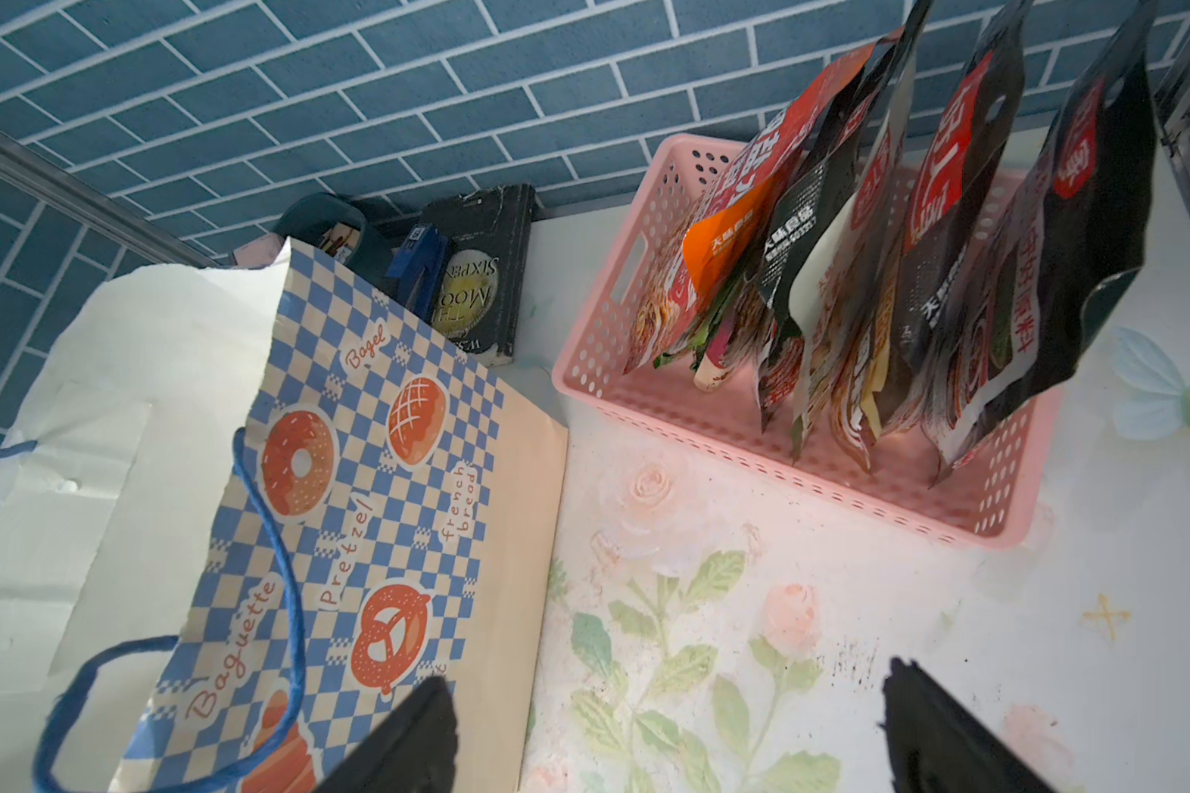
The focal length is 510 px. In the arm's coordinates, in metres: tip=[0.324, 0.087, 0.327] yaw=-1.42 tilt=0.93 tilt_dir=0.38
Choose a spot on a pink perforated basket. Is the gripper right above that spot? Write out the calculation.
Pink perforated basket: at (972, 492)
Where the gripper would land: (788, 662)
Error right in the picture ≈ 0.144 m
Error up in the picture ≈ 0.108 m
Picture right, in the arm's axes = (cos(yaw), sin(yaw)) = (cos(-1.42), sin(-1.42)) = (0.150, -0.989)
Picture up, in the arm's axes = (-sin(yaw), cos(yaw)) = (0.989, 0.150)
Move = error right × picture right + error up × picture up = 0.144 × (0.150, -0.989) + 0.108 × (0.989, 0.150) = (0.128, -0.126) m
Target = tip + move = (0.324, 0.087) + (0.128, -0.126) = (0.452, -0.039) m
Length of the move = √(0.128² + (-0.126)²) = 0.180 m
Lined up (within 0.02 m)? 0.180 ≥ 0.02, so no
